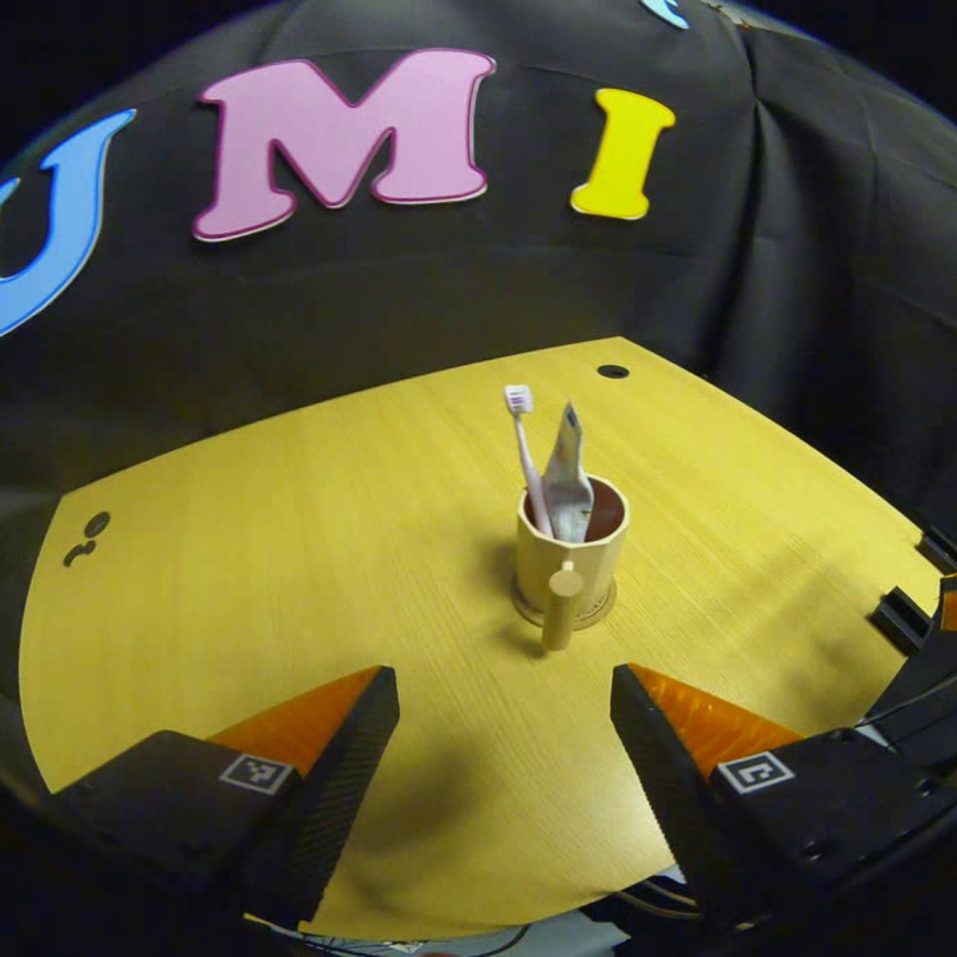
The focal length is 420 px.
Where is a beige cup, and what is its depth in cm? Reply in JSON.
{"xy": [568, 600], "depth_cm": 23.2}
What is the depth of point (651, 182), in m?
0.487
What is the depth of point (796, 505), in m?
0.406
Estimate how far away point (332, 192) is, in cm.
34.6
